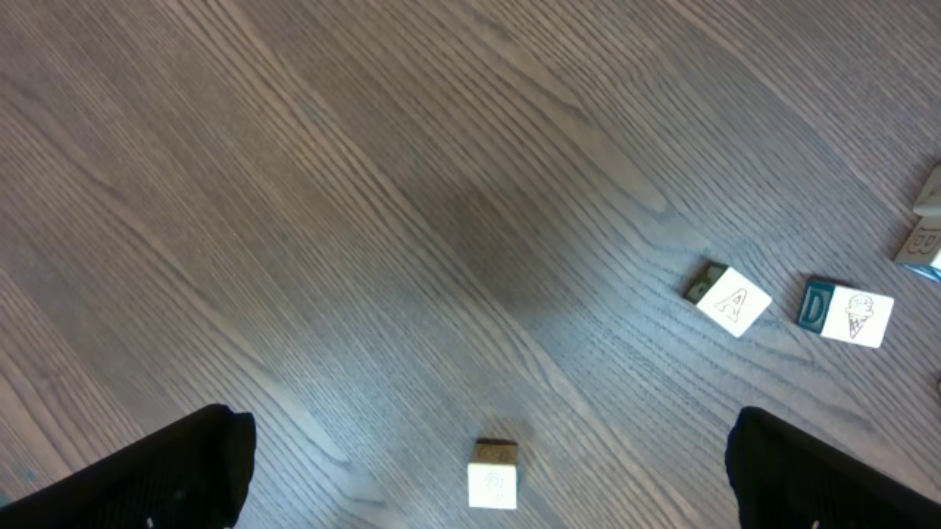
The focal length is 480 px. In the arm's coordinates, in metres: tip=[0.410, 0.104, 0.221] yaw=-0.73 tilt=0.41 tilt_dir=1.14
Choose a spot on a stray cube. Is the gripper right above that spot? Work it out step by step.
Stray cube: pixel (724, 294)
Spot straight below the gripper: (513, 294)
Gap right in the picture: about 0.121 m
Gap up in the picture: about 0.007 m
Picture right, in the arm's axes = (cos(yaw), sin(yaw)) = (cos(-0.73), sin(-0.73)) = (0.745, -0.667)
Picture up, in the arm's axes = (-sin(yaw), cos(yaw)) = (0.667, 0.745)
Move = gap right * picture right + gap up * picture up = 0.121 * (0.745, -0.667) + 0.007 * (0.667, 0.745) = (0.095, -0.075) m
New position = tip + move = (0.410, 0.104) + (0.095, -0.075) = (0.505, 0.029) m
Distance to move = sqrt(0.095^2 + (-0.075)^2) = 0.121 m
Lined up (within 0.02 m)? 0.121 >= 0.02, so no
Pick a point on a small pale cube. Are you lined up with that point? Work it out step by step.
Small pale cube: pixel (491, 468)
Spot straight below the gripper: (513, 294)
Gap right in the picture: about -0.010 m
Gap up in the picture: about -0.108 m
Picture right, in the arm's axes = (cos(yaw), sin(yaw)) = (cos(-0.73), sin(-0.73)) = (0.745, -0.667)
Picture up, in the arm's axes = (-sin(yaw), cos(yaw)) = (0.667, 0.745)
Move = gap right * picture right + gap up * picture up = -0.010 * (0.745, -0.667) + (-0.108) * (0.667, 0.745) = (-0.079, -0.074) m
New position = tip + move = (0.410, 0.104) + (-0.079, -0.074) = (0.331, 0.030) m
Distance to move = sqrt((-0.079)^2 + (-0.074)^2) = 0.108 m
Lined up (within 0.02 m)? 0.108 >= 0.02, so no
